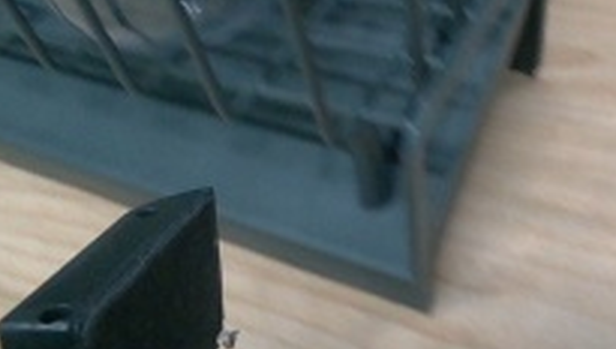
**the depth at pixel x=124, y=160? Give it in cm. Roughly is fine.**
19 cm

**What's the camera-distance offset of pixel x=112, y=145 beyond pixel x=461, y=323? Give it in cm. Roughly is fine.**
4 cm

**Range to pixel x=506, y=10? Give it in cm. Roughly is fine.**
17 cm

**Find the distance between pixel x=311, y=139 and the camera. Give it in cm. Roughly is fine.**
18 cm

